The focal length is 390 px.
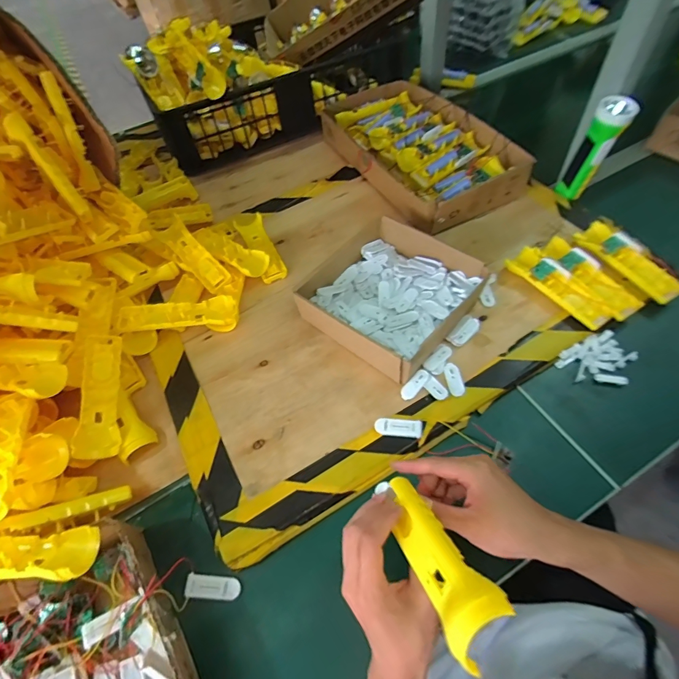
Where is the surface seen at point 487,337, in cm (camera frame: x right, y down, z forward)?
(21.2, -0.2, 55.7)

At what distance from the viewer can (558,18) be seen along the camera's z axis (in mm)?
1123

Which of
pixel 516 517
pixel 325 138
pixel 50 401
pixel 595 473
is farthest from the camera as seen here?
pixel 325 138

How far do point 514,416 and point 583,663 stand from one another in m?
0.300

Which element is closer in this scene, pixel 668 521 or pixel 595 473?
pixel 595 473

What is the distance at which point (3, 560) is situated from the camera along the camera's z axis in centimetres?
36.3

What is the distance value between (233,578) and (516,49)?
1372 millimetres

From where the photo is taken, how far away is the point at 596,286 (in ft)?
1.885

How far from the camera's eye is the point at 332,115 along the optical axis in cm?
81.5

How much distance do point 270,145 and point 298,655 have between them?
0.928 m

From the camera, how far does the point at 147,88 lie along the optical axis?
788 millimetres

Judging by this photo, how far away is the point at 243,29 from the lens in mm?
1140

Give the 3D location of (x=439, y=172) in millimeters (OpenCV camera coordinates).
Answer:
(180, -300, 699)

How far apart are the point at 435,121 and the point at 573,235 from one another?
357 millimetres

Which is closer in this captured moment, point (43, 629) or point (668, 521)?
point (43, 629)

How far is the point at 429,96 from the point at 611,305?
555 millimetres

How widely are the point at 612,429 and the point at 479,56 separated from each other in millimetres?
1047

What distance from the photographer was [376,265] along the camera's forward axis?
0.625m

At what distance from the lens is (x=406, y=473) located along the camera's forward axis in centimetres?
39.1

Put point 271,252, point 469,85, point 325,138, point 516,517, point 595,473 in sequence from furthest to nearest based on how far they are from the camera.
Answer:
point 469,85, point 325,138, point 271,252, point 595,473, point 516,517

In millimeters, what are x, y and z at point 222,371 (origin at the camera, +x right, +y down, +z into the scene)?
(-170, 47, 565)

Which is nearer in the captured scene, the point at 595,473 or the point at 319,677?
the point at 319,677

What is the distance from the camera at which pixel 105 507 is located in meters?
0.450
